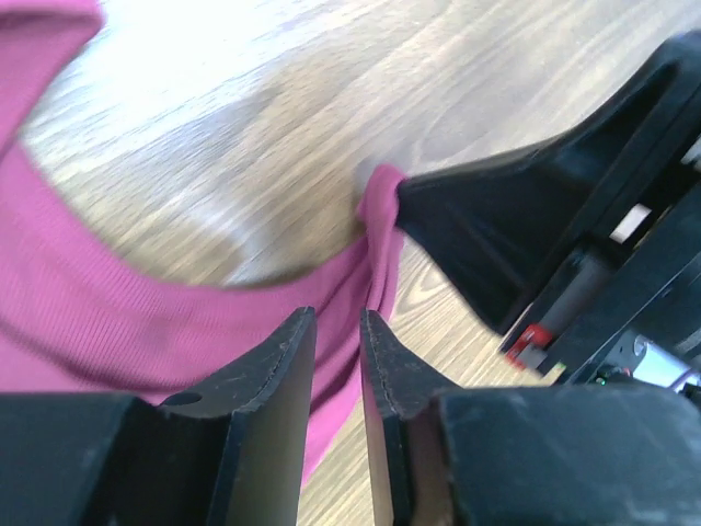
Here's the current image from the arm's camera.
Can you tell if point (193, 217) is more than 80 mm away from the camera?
yes
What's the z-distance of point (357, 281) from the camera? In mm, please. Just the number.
220
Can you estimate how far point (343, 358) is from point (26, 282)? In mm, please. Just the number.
137
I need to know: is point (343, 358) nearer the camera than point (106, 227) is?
no
